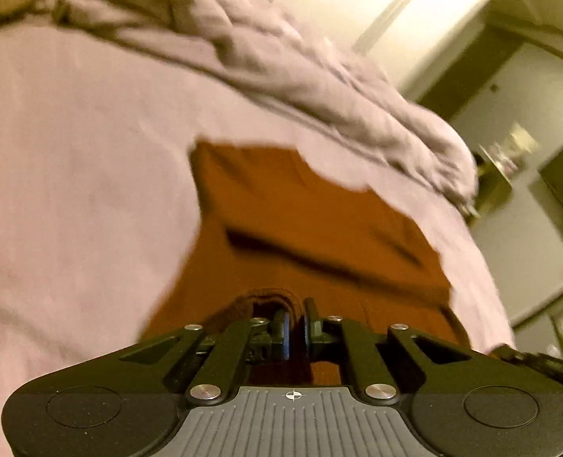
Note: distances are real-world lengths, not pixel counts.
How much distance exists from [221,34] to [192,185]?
0.400 m

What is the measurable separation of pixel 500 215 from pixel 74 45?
8.608 feet

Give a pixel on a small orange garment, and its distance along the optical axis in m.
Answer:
(312, 230), 0.374 m

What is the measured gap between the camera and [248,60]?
53.4cm

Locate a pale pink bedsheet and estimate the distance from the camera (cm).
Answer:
(73, 170), 24.3 cm

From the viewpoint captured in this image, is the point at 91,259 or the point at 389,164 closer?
the point at 91,259

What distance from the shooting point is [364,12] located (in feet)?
5.339

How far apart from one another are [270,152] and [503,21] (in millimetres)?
4017

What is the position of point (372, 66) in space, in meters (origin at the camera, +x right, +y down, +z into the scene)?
(0.424, -0.774, 1.212)

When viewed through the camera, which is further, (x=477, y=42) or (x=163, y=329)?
(x=477, y=42)

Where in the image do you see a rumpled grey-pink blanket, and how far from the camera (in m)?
[292, 59], 0.590 m

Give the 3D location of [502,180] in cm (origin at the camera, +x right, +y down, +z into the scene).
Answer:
(173.3, -38.7, 184.6)

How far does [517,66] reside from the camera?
2.006 meters

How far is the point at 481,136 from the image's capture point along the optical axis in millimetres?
2318

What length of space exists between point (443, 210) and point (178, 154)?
72.2cm

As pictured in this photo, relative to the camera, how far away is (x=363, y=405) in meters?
0.055

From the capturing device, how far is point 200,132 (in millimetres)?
403

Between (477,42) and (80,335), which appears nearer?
(80,335)

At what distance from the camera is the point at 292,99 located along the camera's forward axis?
0.596m

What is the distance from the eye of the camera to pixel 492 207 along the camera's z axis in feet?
6.499
